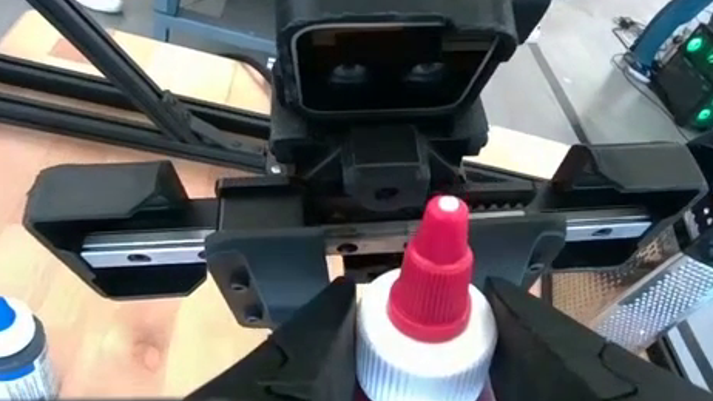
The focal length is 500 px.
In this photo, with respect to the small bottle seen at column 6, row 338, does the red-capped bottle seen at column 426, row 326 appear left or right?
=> right
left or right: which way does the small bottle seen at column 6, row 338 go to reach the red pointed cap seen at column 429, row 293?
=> right
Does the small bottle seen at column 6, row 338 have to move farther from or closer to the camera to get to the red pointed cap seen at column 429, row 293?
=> closer
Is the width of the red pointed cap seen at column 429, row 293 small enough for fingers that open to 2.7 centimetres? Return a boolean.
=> true
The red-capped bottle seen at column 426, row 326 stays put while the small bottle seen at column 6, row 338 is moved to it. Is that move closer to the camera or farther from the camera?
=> closer
